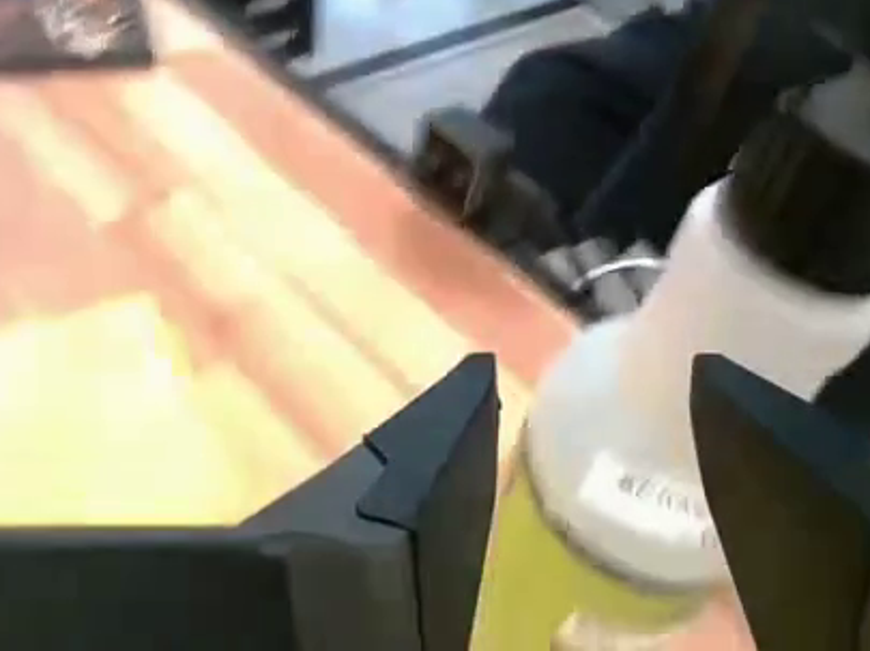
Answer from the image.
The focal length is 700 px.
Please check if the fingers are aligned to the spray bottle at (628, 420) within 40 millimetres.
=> yes
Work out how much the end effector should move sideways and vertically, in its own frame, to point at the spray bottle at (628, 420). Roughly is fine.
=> right 1 centimetre, down 2 centimetres
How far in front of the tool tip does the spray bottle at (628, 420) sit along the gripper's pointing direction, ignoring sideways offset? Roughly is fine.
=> 3 centimetres
